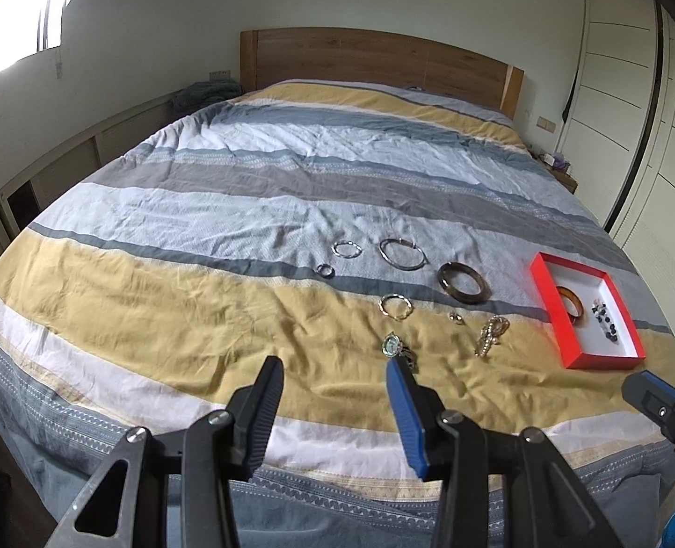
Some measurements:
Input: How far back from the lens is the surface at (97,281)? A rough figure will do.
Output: 31 centimetres
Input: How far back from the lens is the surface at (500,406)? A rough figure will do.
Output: 24 centimetres
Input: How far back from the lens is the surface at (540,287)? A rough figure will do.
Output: 38 centimetres
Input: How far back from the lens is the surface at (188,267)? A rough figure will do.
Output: 35 centimetres
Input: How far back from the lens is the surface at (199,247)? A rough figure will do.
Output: 39 centimetres
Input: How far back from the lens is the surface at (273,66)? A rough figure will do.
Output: 149 centimetres
